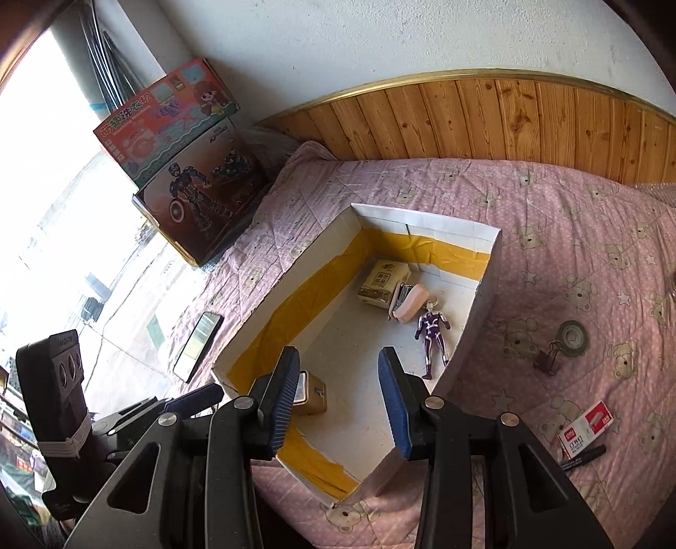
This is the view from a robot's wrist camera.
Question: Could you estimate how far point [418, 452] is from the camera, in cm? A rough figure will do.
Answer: 6 centimetres

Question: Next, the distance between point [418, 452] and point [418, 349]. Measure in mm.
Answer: 270 millimetres

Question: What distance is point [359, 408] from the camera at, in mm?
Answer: 304 millimetres

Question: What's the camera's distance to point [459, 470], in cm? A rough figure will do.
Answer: 5 centimetres

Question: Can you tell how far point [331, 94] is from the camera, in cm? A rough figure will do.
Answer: 58 centimetres

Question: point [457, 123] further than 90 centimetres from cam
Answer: nope

